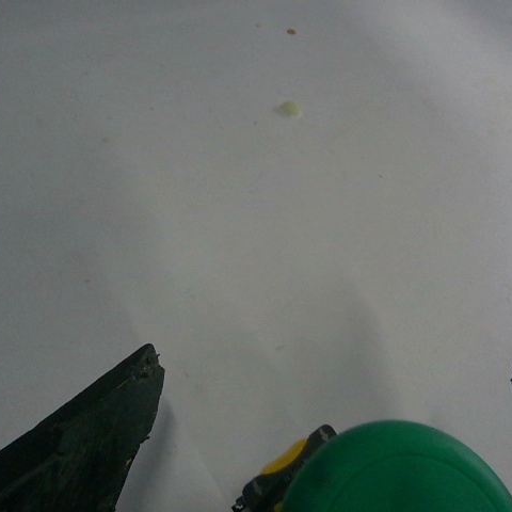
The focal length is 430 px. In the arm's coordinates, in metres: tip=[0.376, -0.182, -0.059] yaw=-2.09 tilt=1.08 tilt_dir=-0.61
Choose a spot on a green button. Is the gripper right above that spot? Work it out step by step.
Green button: pixel (399, 469)
Going straight down, the gripper lands at: (307, 402)
Offset right in the picture ≈ 0.003 m
Offset up in the picture ≈ -0.025 m
Picture right, in the arm's axes = (cos(yaw), sin(yaw)) = (cos(-2.09), sin(-2.09)) = (-0.496, -0.868)
Picture up, in the arm's axes = (-sin(yaw), cos(yaw)) = (0.868, -0.496)
Move = offset right × picture right + offset up × picture up = 0.003 × (-0.496, -0.868) + (-0.025) × (0.868, -0.496) = (-0.023, 0.010) m
Target = tip + move = (0.376, -0.182) + (-0.023, 0.010) = (0.353, -0.172) m
Length of the move = √((-0.023)² + 0.010²) = 0.025 m
Lined up (within 0.02 m)? 0.025 ≥ 0.02, so no
